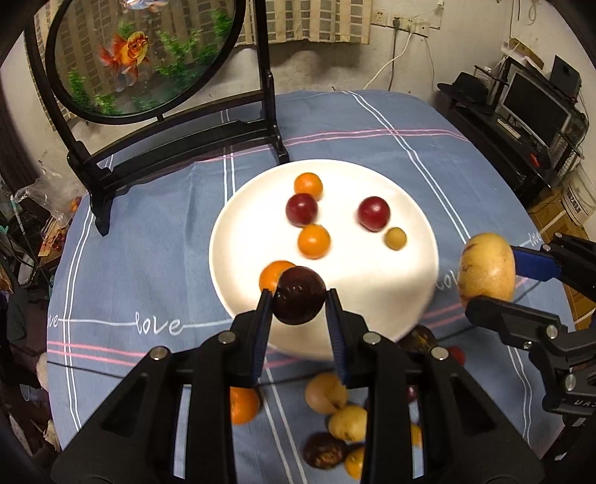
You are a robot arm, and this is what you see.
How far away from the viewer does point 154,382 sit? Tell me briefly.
In this image, the depth of point 154,382 is roughly 0.050 metres.
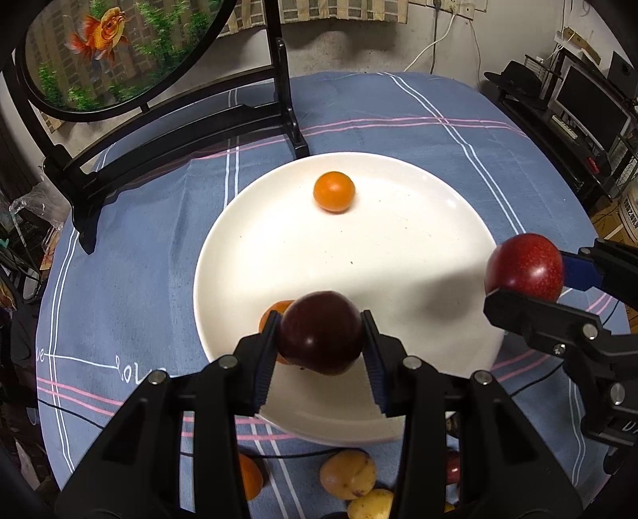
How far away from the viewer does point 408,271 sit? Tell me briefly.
In this image, the depth of point 408,271 is roughly 0.200 metres.
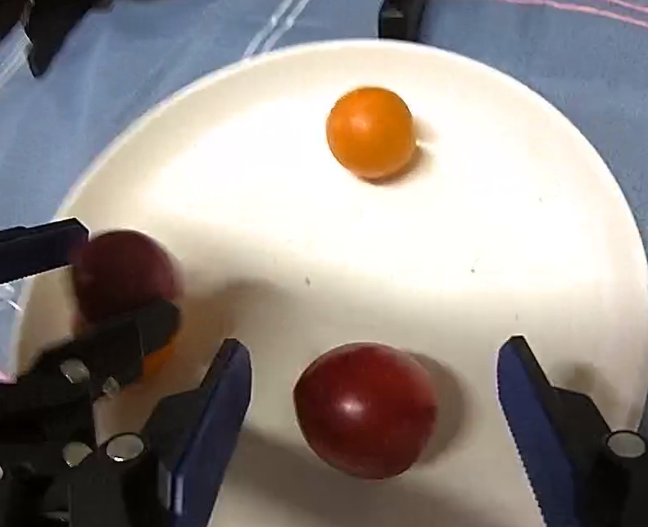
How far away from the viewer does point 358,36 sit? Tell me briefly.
In this image, the depth of point 358,36 is roughly 0.275 metres.
